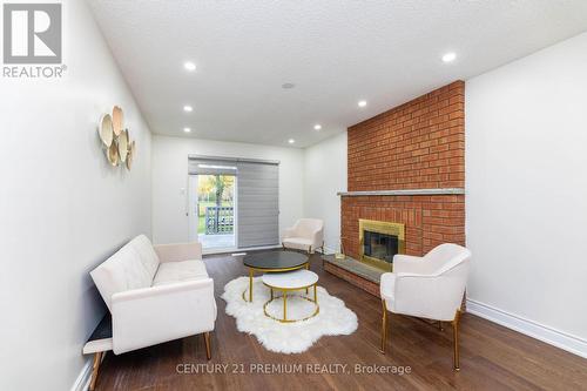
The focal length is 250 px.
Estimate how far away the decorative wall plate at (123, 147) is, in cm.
241.8
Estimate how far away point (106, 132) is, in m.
1.996
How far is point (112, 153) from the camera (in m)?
2.178
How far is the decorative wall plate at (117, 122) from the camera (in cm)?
223.0
